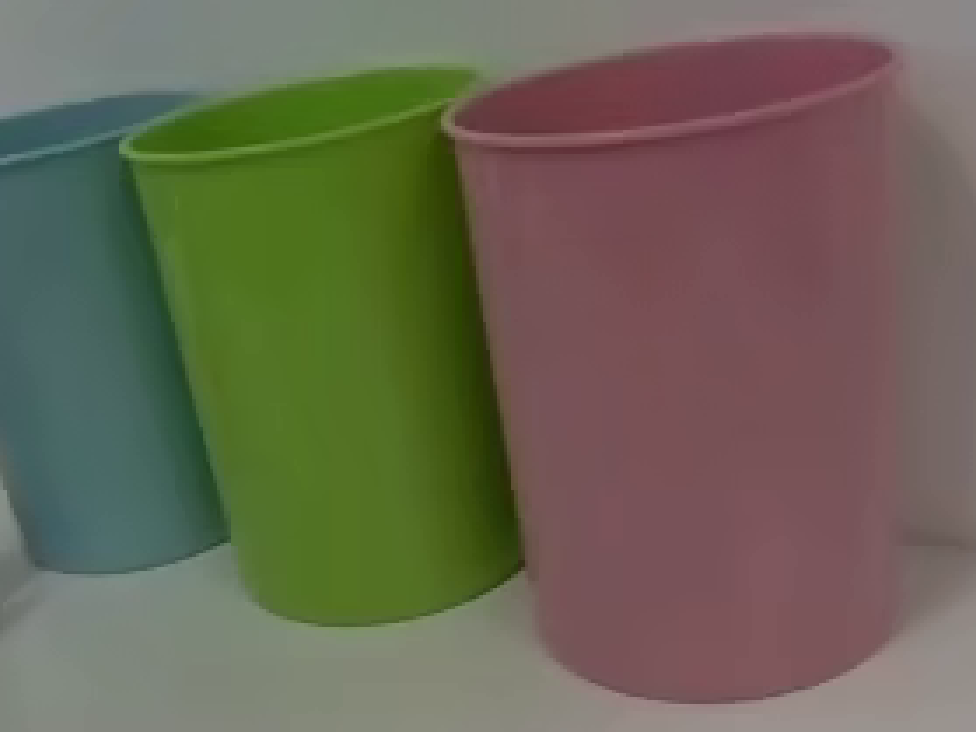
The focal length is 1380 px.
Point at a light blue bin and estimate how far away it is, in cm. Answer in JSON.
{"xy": [43, 260], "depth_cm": 61.6}
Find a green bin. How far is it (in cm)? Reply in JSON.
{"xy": [323, 292], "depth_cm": 52.6}
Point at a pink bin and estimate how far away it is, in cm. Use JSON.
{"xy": [690, 316], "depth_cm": 42.5}
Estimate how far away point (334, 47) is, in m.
0.630
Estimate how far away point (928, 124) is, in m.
0.485
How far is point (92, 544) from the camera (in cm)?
69.7
